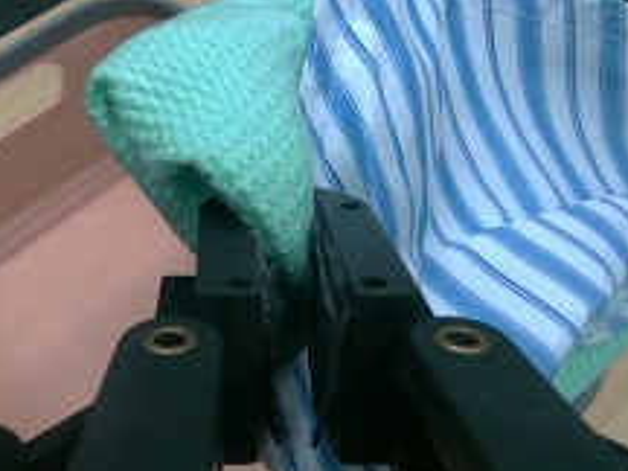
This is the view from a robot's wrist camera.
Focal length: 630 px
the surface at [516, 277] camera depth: 111 millimeters
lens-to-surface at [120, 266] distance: 311 millimeters
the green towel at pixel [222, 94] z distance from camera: 96 millimeters
